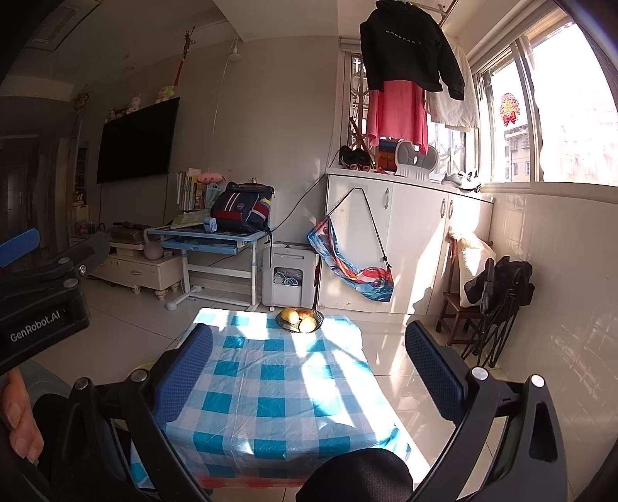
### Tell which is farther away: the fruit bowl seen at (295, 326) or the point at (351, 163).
point at (351, 163)

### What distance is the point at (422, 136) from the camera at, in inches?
47.6

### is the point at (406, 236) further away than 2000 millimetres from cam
no

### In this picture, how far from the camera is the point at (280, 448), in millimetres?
289

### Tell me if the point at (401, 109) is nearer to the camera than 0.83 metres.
no

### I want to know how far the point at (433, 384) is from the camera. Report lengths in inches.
3.2

